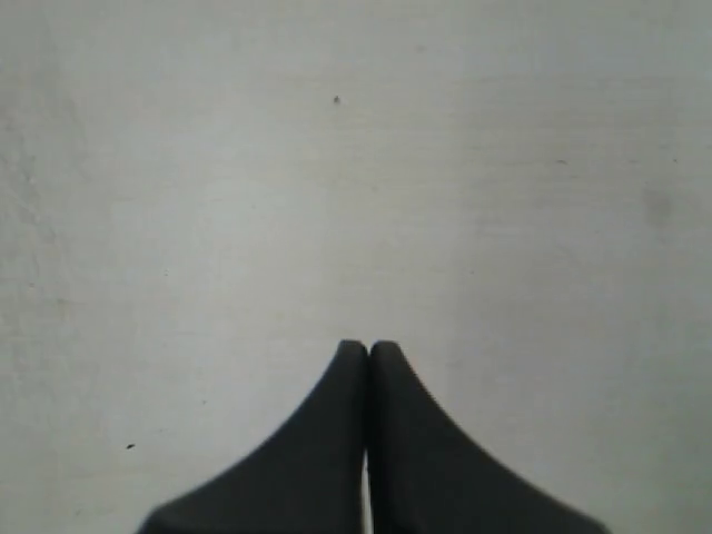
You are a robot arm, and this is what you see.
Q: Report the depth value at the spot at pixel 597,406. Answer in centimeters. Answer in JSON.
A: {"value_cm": 24.7}
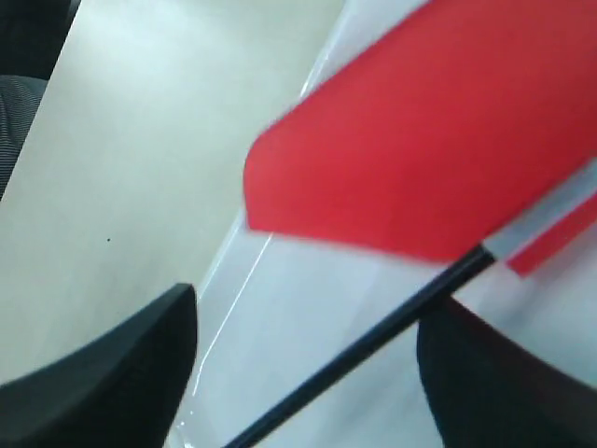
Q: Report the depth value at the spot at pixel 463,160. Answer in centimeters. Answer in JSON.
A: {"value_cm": 15.0}
